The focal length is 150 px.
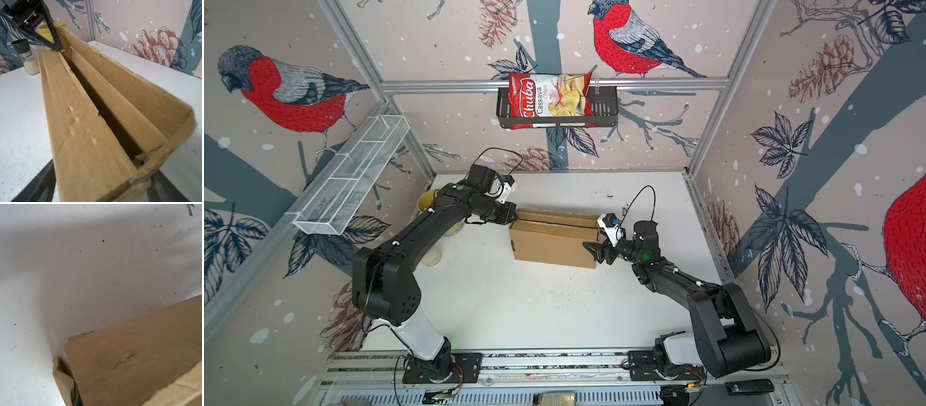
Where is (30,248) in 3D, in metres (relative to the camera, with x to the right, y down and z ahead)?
(-0.114, -0.085, 0.224)

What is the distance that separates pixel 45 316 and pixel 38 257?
0.295 feet

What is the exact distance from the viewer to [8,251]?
21.1 cm

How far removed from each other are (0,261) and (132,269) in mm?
232

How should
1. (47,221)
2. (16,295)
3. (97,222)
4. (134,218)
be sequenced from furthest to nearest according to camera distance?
1. (134,218)
2. (97,222)
3. (47,221)
4. (16,295)

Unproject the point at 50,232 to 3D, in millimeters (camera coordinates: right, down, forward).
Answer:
(-85, -113, 237)

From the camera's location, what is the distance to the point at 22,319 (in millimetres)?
215

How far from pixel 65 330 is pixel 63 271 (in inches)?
3.69

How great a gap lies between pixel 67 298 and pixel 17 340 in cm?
9.8

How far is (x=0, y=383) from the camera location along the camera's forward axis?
0.659ft

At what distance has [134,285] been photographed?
0.977ft

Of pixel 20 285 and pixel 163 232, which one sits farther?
pixel 163 232

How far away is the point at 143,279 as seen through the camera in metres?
0.307

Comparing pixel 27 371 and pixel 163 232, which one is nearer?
pixel 27 371

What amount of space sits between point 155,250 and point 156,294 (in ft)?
0.289

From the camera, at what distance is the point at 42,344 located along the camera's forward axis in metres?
0.226

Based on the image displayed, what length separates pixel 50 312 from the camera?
232 mm

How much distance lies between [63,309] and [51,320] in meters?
0.026

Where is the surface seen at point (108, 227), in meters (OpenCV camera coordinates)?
(0.013, -0.136, 0.280)

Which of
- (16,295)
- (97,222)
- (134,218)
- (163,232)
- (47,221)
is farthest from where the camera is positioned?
(163,232)

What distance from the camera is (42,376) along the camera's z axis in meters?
0.224

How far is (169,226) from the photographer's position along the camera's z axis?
13.36 inches

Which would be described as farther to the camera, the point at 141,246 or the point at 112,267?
the point at 141,246
